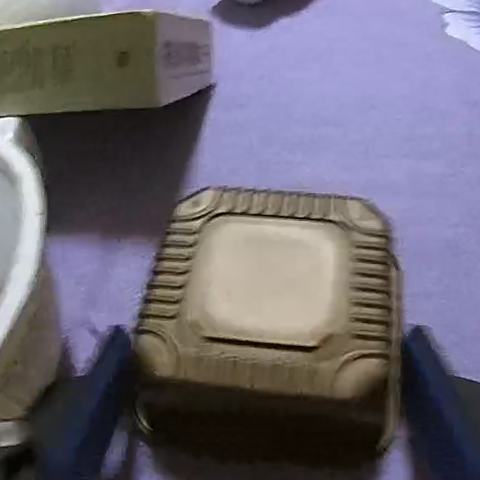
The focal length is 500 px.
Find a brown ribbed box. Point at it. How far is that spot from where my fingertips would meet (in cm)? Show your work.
Where the fingertips would meet: pixel (269, 348), depth ≈ 12.9 cm
Brown ribbed box: pixel (272, 316), depth ≈ 10.9 cm
Forward = object depth − fingertip depth = 10.9 − 12.9 = -2.0 cm
Right of the fingertips ≈ 0.1 cm
Down from the fingertips ≈ -1.3 cm
Distance = √(forward² + right² + down²) = √((-2.0)² + 0.1² + (-1.3)²) = 2.4 cm
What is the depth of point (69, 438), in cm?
7.5
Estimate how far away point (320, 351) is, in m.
0.104
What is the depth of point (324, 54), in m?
0.222
